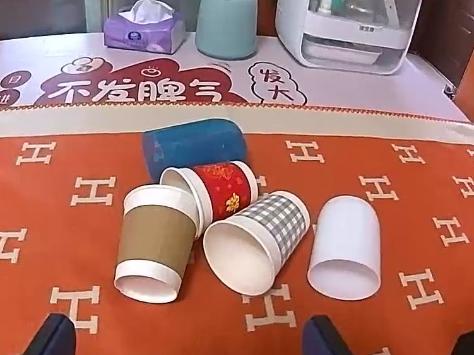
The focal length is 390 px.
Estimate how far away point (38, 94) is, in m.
0.571
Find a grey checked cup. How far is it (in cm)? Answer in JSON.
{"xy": [256, 239], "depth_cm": 30.4}
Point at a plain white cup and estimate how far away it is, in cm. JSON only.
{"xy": [344, 249], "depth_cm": 31.9}
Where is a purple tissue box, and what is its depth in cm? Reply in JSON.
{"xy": [143, 27], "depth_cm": 65.4}
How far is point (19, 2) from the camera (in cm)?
71.3
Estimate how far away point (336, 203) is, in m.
0.367
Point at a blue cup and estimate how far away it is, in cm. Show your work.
Location: (194, 144)
Opposite edges: (144, 157), (242, 136)
Size in the image = √((242 − 144)² + (157 − 136)²) = 100 px
Real size ≈ 11.2 cm
Distance = focal length × real size ÷ size in the image = 390 × 11.2 ÷ 100 = 43.7 cm
